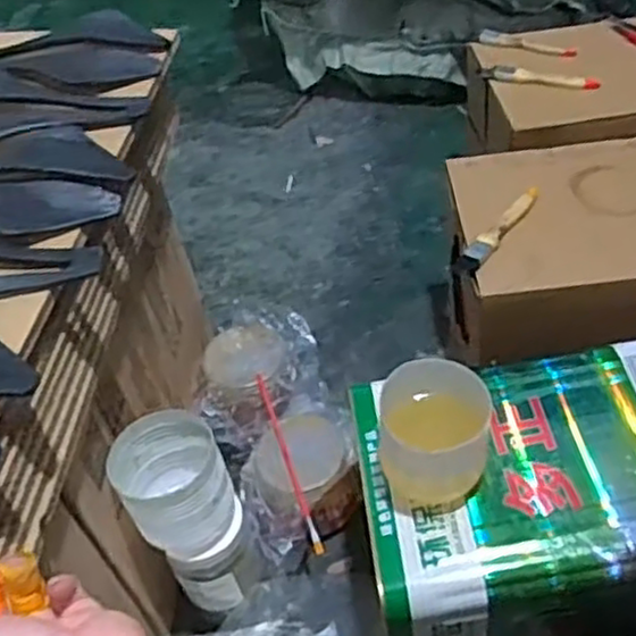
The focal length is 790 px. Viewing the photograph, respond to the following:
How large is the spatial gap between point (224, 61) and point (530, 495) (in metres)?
1.189

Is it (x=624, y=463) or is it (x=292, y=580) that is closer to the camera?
(x=624, y=463)

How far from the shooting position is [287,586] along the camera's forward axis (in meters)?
0.836

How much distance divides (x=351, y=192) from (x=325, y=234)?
0.110 meters

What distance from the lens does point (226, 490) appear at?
0.726m

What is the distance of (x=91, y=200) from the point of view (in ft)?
2.091

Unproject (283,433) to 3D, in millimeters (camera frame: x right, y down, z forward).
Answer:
(-37, 128, 887)

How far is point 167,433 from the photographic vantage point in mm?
722

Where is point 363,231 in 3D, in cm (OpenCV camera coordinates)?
(7.2, -13.5, 122.3)

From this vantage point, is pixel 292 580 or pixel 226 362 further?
pixel 226 362

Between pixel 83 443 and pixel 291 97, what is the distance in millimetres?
1007

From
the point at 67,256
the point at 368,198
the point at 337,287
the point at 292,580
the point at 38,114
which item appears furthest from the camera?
the point at 368,198

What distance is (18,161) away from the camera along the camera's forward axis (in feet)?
2.238

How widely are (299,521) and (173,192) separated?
635mm

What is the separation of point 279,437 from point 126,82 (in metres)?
0.392

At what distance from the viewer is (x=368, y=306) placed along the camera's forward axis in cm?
112.6

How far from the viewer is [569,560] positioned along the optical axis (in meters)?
0.593

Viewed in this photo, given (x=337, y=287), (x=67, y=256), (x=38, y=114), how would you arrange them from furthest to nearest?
(x=337, y=287)
(x=38, y=114)
(x=67, y=256)

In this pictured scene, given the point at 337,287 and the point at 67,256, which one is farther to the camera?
the point at 337,287

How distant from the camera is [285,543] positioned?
32.09 inches

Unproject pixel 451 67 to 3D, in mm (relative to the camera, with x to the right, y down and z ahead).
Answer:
(234, -439, 1364)

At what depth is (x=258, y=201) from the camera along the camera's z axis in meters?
1.267

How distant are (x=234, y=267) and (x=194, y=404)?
12.05 inches
